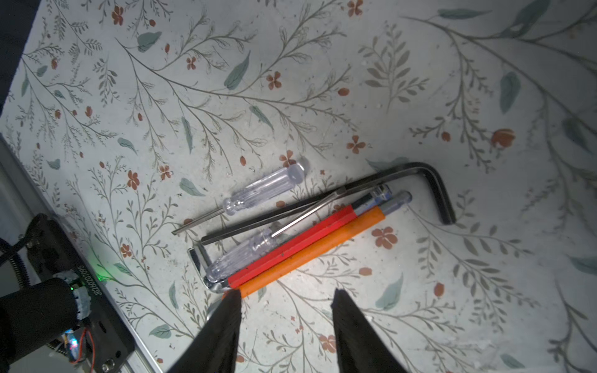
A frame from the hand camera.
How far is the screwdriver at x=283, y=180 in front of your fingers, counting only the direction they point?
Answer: About 3.8 in.
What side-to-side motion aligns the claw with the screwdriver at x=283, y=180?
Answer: Best guess: 0.1 in to the left.
